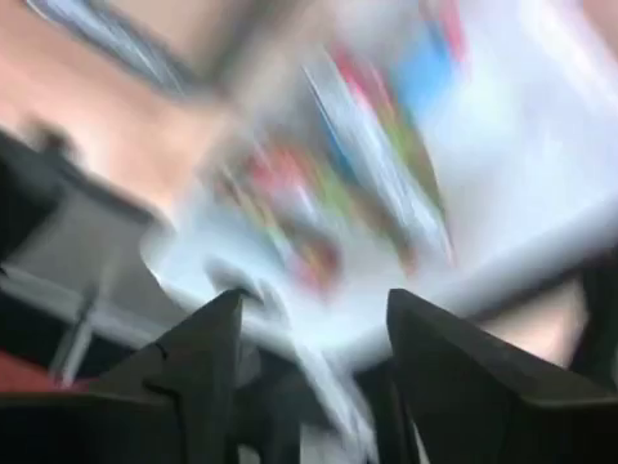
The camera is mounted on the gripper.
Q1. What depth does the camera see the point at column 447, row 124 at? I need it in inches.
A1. 9.5

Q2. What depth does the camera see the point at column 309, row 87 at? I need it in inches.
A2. 8.9

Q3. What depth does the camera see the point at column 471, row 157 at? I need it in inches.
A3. 9.7

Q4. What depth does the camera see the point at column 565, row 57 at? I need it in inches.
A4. 8.7

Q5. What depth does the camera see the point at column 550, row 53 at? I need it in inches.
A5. 8.6

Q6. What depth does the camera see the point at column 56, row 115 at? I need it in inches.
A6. 9.2

